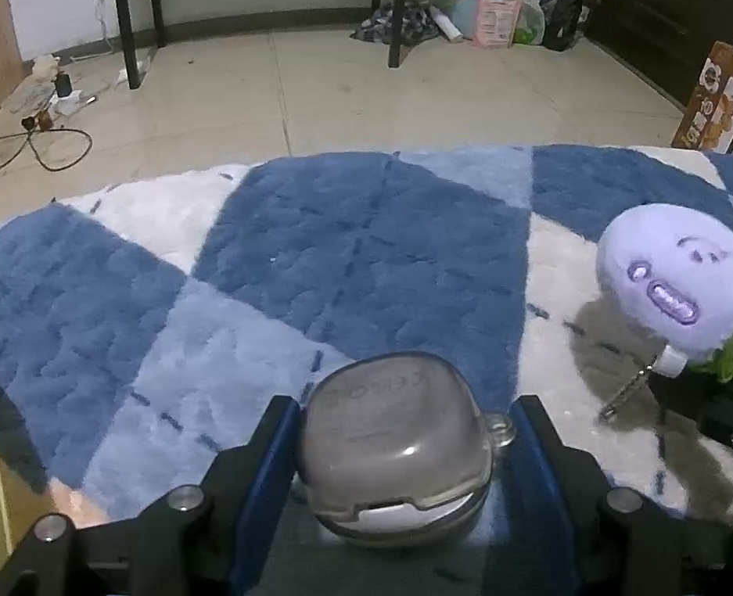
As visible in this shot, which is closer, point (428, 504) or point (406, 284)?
point (428, 504)

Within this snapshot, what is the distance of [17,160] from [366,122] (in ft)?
3.425

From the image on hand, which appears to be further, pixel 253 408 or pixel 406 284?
pixel 406 284

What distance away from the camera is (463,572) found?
0.131 metres

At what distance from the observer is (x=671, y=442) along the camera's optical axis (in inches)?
6.23

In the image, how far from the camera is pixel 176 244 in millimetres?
202

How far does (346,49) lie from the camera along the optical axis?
1.681 meters

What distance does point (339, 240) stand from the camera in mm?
213

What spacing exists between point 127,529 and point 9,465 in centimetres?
10.3

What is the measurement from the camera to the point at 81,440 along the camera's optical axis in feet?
0.478

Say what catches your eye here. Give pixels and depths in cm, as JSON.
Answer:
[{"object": "small rounded case", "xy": [396, 459], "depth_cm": 10.3}, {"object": "plush", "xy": [680, 285], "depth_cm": 12.8}, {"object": "blue checked rug", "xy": [328, 279], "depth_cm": 20.1}]

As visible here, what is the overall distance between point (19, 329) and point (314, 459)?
0.148m

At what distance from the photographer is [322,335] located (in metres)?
0.185

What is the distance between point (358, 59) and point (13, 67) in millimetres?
1407

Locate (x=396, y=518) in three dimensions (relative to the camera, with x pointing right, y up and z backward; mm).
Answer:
(6, -49, -102)

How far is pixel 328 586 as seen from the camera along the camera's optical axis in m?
0.128

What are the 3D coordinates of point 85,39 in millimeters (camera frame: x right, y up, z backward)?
(-1162, 1033, -1542)

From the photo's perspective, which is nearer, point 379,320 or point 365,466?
point 365,466
